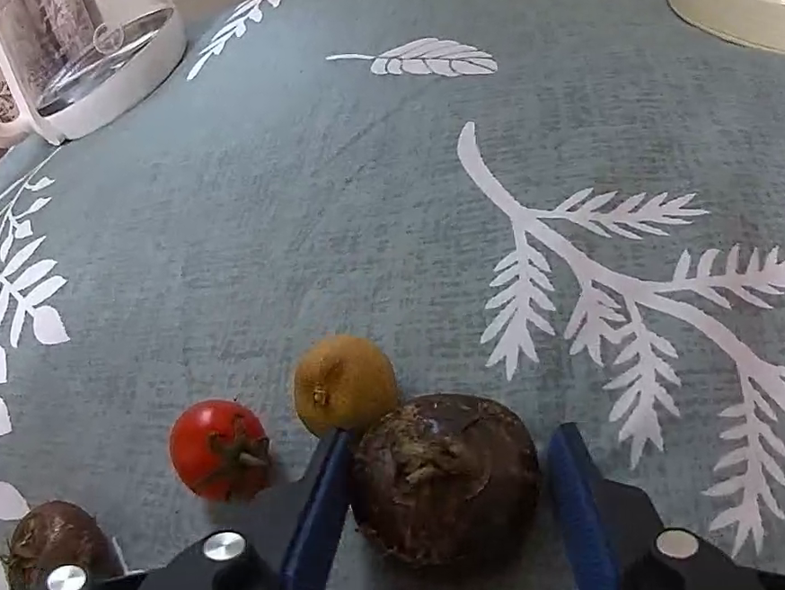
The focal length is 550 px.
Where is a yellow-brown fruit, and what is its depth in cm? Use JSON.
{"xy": [347, 385], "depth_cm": 12.5}
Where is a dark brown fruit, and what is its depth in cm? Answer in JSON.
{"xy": [448, 483], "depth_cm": 10.3}
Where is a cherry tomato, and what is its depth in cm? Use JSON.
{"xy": [216, 447], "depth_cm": 12.2}
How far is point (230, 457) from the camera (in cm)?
12.3
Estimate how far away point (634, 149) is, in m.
0.181
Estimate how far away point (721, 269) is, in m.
0.143
